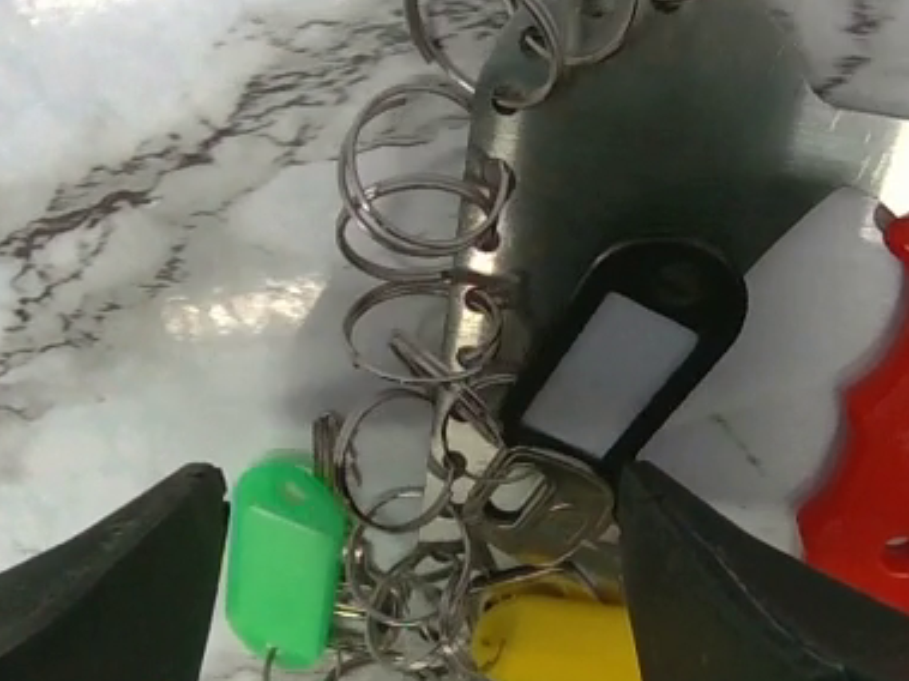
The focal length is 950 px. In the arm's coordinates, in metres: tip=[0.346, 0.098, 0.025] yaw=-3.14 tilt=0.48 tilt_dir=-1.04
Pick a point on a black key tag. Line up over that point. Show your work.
Black key tag: at (658, 305)
Going straight down, the gripper lands at: (436, 444)
Gap right in the image ≈ 0.035 m
Gap up in the image ≈ 0.031 m
Image right, in the arm's axes = (cos(yaw), sin(yaw)) = (cos(-3.14), sin(-3.14)) = (-1.000, -0.002)
Image up, in the arm's axes = (-sin(yaw), cos(yaw)) = (0.002, -1.000)
Move = gap right × image right + gap up × image up = 0.035 × (-1.000, -0.002) + 0.031 × (0.002, -1.000) = (-0.035, -0.031) m
Target = tip + move = (0.346, 0.098) + (-0.035, -0.031) = (0.311, 0.067) m
Length of the move = √((-0.035)² + (-0.031)²) = 0.047 m
Lined up to begin with (within 0.02 m)? 0.047 ≥ 0.02, so no
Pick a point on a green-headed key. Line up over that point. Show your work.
Green-headed key: at (286, 514)
Going straight down, the gripper lands at: (436, 444)
Gap right in the image ≈ -0.025 m
Gap up in the image ≈ -0.014 m
Image right, in the arm's axes = (cos(yaw), sin(yaw)) = (cos(-3.14), sin(-3.14)) = (-1.000, -0.002)
Image up, in the arm's axes = (-sin(yaw), cos(yaw)) = (0.002, -1.000)
Move = gap right × image right + gap up × image up = -0.025 × (-1.000, -0.002) + (-0.014) × (0.002, -1.000) = (0.025, 0.014) m
Target = tip + move = (0.346, 0.098) + (0.025, 0.014) = (0.371, 0.112) m
Length of the move = √(0.025² + 0.014²) = 0.029 m
Lined up to begin with (within 0.02 m)? 0.029 ≥ 0.02, so no
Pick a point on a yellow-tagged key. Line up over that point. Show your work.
Yellow-tagged key: at (540, 646)
Going straight down, the gripper lands at: (436, 444)
Gap right in the image ≈ 0.021 m
Gap up in the image ≈ -0.034 m
Image right, in the arm's axes = (cos(yaw), sin(yaw)) = (cos(-3.14), sin(-3.14)) = (-1.000, -0.002)
Image up, in the arm's axes = (-sin(yaw), cos(yaw)) = (0.002, -1.000)
Move = gap right × image right + gap up × image up = 0.021 × (-1.000, -0.002) + (-0.034) × (0.002, -1.000) = (-0.021, 0.034) m
Target = tip + move = (0.346, 0.098) + (-0.021, 0.034) = (0.325, 0.132) m
Length of the move = √((-0.021)² + 0.034²) = 0.040 m
Lined up to begin with (within 0.02 m)? 0.040 ≥ 0.02, so no
